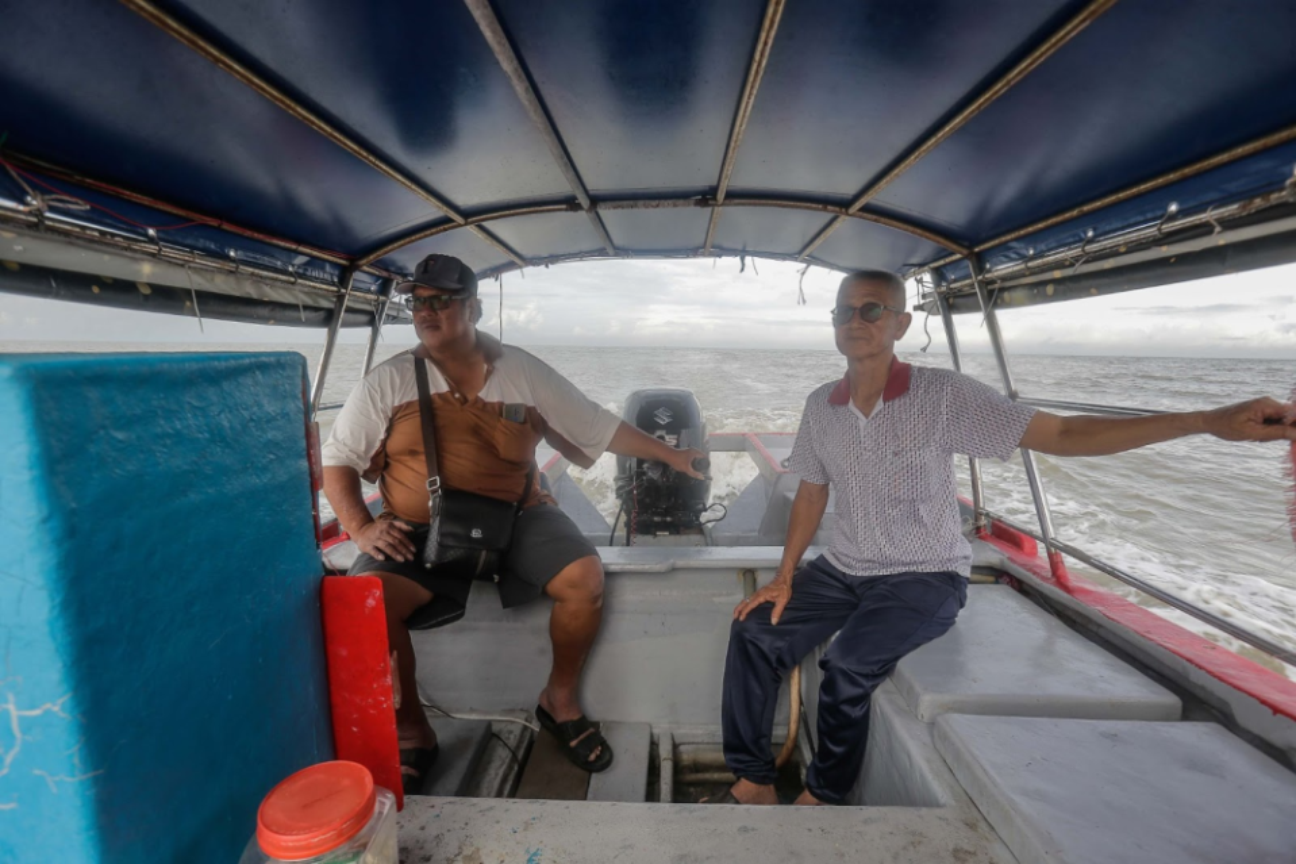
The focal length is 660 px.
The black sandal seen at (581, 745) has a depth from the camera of 164.6 centimeters.
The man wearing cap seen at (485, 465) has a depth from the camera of 178.2 centimeters.
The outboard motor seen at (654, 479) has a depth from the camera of 277.9 centimeters.
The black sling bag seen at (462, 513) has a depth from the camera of 163.9 centimeters.
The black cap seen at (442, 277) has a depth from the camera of 170.4 centimeters.
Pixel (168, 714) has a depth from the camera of 70.6 centimeters.
